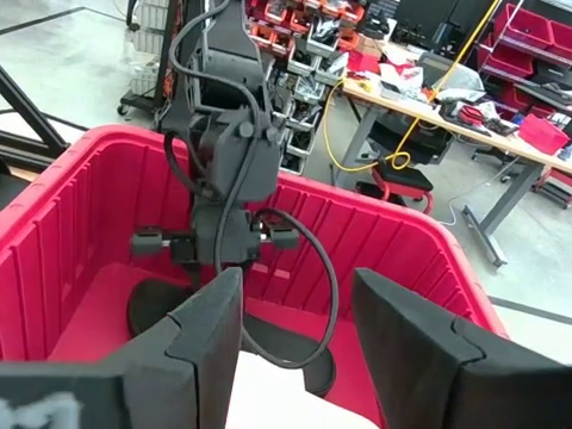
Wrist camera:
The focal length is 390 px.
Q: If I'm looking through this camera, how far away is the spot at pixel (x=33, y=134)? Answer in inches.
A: The camera sees the spot at pixel (x=33, y=134) at a depth of 26.5 inches.
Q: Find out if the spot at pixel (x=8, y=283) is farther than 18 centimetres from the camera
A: yes
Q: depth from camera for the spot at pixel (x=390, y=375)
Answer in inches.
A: Seen from the camera, the spot at pixel (x=390, y=375) lies at a depth of 3.3 inches.
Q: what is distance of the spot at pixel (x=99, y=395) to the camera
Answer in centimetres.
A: The depth of the spot at pixel (x=99, y=395) is 3.4 centimetres.
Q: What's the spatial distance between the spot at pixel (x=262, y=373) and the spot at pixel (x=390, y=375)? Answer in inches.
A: The segment joining the spot at pixel (x=262, y=373) and the spot at pixel (x=390, y=375) has a length of 12.2 inches.
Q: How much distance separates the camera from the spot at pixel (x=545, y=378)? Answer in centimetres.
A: Looking through the camera, the spot at pixel (x=545, y=378) is about 4.5 centimetres away.
